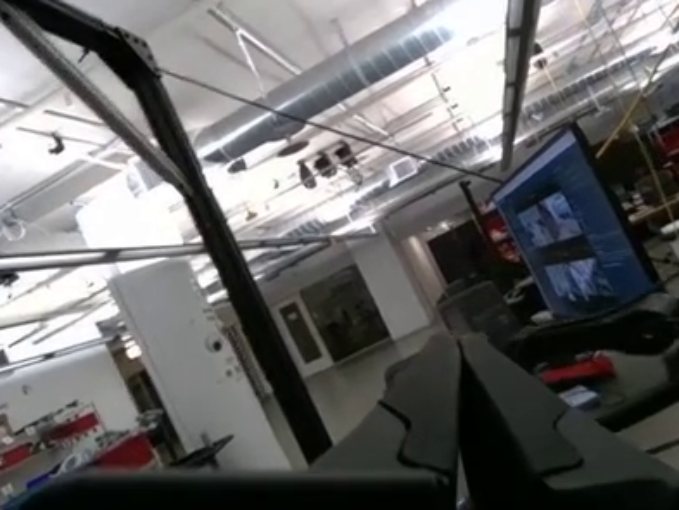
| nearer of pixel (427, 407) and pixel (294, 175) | pixel (427, 407) |
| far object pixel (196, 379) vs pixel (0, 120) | pixel (196, 379) |
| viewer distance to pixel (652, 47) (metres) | 4.96 |
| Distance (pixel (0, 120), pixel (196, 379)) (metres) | 2.21 |
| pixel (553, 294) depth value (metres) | 1.45 |
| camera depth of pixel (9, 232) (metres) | 4.21 |
